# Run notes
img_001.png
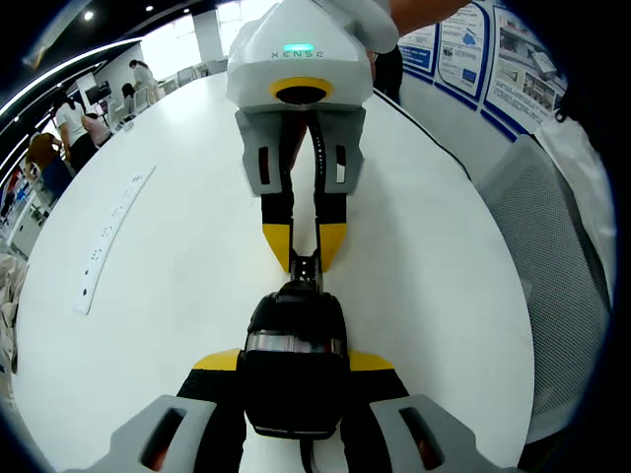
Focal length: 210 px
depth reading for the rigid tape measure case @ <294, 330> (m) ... 0.075
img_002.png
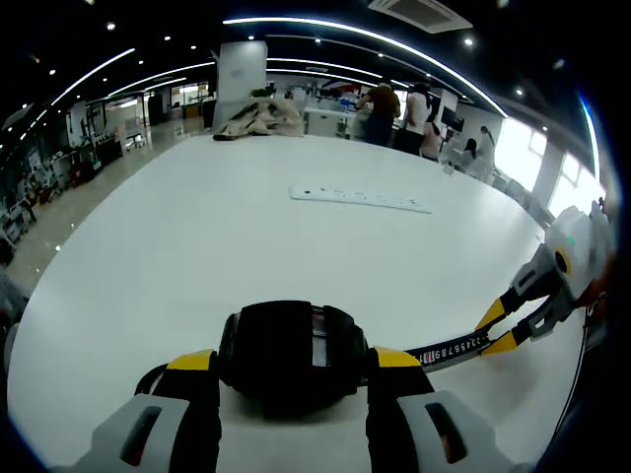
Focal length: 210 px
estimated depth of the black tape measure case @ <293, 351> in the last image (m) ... 0.076
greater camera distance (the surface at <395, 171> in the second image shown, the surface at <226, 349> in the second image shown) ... surface at <395, 171> in the second image shown
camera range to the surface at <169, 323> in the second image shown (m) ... 0.159
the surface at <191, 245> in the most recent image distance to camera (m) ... 0.238
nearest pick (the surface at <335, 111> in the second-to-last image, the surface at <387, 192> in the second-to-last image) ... surface at <335, 111> in the second-to-last image
